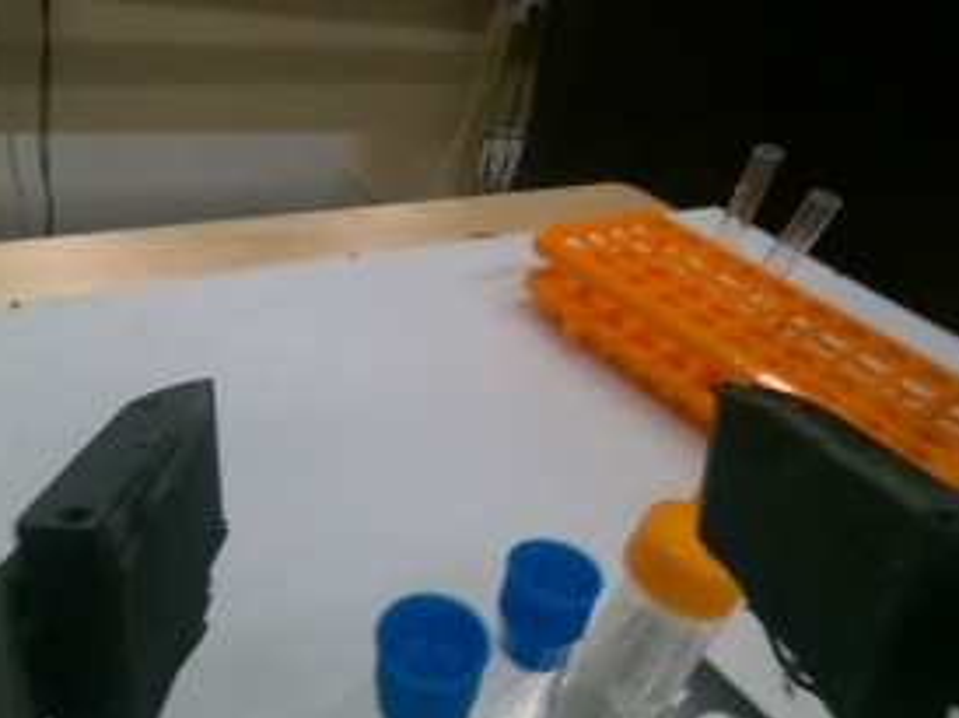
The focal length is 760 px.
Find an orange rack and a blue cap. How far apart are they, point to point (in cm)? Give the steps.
Orange rack: pixel (680, 309), depth ≈ 39.6 cm
Blue cap: pixel (551, 579), depth ≈ 12.7 cm
Offset across the image ≈ 15.2 cm
Depth offset = 39.6 − 12.7 = 26.9 cm
Straight-line distance = √(offset across the image² + depth offset²) = √(15.2² + 26.9²) = 30.9 cm
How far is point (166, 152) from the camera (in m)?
2.262
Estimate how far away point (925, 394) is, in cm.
37.8
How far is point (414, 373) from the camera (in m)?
0.392
